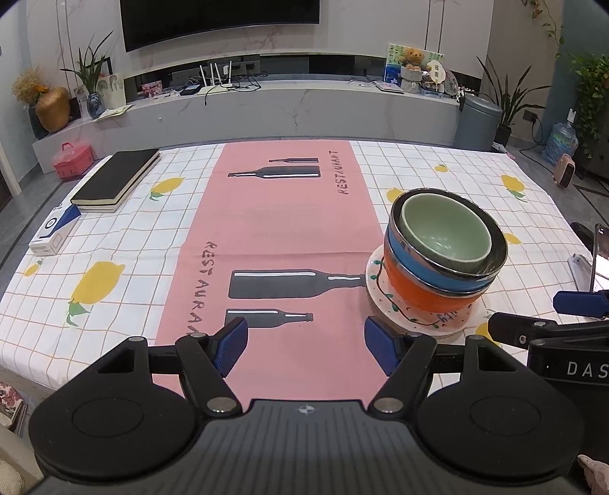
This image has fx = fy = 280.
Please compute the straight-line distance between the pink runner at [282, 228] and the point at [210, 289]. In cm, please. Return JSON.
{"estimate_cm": 13.8}

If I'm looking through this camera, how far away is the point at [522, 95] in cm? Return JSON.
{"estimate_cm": 126.0}

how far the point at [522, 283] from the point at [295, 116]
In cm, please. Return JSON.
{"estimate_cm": 145.3}

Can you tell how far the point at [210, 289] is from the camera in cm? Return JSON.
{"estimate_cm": 33.4}

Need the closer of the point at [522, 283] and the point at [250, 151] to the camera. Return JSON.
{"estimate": "point at [522, 283]"}

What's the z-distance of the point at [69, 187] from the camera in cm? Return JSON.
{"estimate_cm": 131.5}

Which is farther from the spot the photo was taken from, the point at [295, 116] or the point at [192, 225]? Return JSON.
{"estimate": "point at [295, 116]"}

